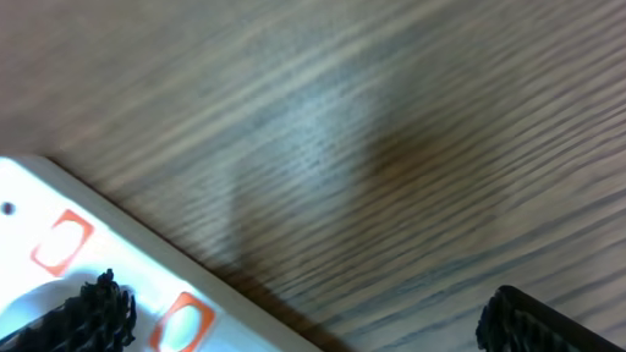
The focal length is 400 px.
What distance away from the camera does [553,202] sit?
0.487 ft

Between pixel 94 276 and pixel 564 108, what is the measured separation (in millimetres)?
183

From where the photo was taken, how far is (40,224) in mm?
148

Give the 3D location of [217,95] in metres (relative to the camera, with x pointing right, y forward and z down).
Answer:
(-0.039, 0.160, -0.033)

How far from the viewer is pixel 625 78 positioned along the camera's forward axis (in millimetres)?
142

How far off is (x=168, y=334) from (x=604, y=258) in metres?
0.163

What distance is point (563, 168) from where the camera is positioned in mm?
147

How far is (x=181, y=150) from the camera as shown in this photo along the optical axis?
0.535 feet

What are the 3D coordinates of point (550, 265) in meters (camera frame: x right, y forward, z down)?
(0.090, 0.150, 0.034)

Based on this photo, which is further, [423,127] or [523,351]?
[423,127]

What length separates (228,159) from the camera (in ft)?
0.528

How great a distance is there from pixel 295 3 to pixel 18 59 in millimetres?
122

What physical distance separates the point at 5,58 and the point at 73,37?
33 millimetres

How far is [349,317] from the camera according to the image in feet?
0.524

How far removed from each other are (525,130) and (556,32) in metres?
0.038

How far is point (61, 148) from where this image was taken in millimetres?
169

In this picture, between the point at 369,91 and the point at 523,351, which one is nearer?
the point at 523,351

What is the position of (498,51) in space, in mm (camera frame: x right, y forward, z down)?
(69, 146, -47)

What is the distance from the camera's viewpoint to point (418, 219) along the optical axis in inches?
6.05

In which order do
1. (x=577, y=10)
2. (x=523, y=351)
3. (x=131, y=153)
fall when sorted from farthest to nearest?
1. (x=131, y=153)
2. (x=577, y=10)
3. (x=523, y=351)

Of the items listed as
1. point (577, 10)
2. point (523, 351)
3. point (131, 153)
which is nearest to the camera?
point (523, 351)

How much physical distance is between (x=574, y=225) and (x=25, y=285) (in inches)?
8.08
